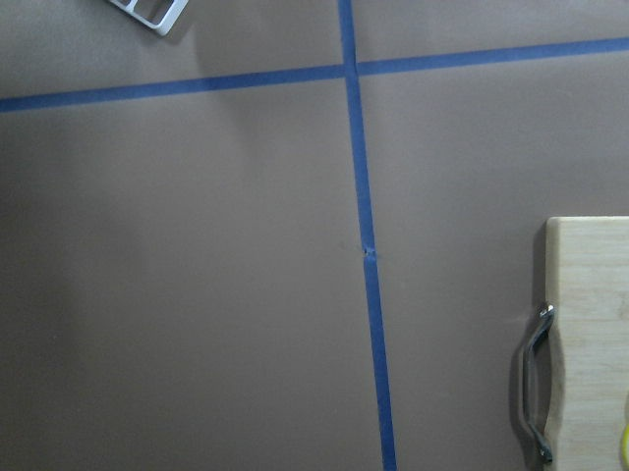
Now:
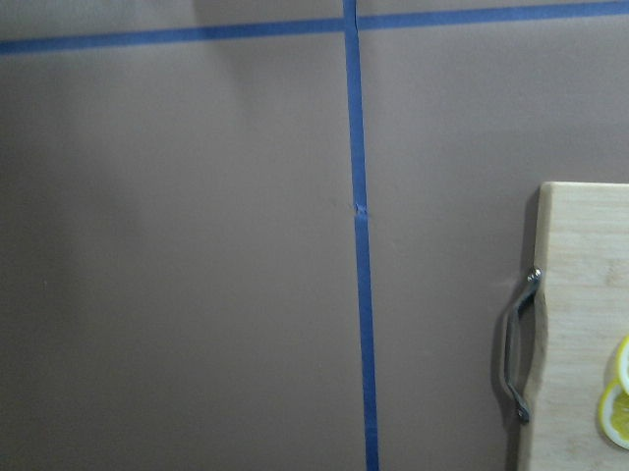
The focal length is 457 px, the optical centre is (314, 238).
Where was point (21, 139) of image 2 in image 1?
[27, 194]
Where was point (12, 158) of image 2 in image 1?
[18, 212]
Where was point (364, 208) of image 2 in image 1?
[372, 249]
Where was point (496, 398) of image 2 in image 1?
[516, 439]
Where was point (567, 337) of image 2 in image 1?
[584, 372]
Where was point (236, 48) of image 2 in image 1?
[240, 97]
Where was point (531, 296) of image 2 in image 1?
[545, 332]
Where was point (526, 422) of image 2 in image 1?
[549, 462]
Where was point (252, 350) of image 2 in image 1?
[264, 399]
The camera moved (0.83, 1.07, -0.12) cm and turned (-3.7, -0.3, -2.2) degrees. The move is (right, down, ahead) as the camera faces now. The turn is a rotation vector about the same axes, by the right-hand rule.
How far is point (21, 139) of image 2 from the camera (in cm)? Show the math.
Match in image 1: (27, 194)
Lens distortion: small
Corrected for the turn = (27, 194) rotated by (3.7, 0.3, 2.2) degrees = (30, 153)
Parallax in y = 153 - 139 = 14 px
Pixels from centre = 153 - 238 = -85 px
Depth = (focal length * move down - pixels from centre * move ahead) / parallax = (457 * 1.07 - (-85) * (-0.12)) / 14 = (488.99 - 10.2) / 14 = 478.79 / 14 = 34.2 cm
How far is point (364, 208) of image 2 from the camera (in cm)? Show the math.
Match in image 1: (372, 249)
Lens distortion: small
Corrected for the turn = (372, 249) rotated by (3.7, 0.3, 2.2) degrees = (375, 222)
Parallax in y = 222 - 208 = 14 px
Pixels from centre = 222 - 238 = -16 px
Depth = (focal length * move down - pixels from centre * move ahead) / parallax = (457 * 1.07 - (-16) * (-0.12)) / 14 = (488.99 - 1.92) / 14 = 487.07 / 14 = 34.8 cm
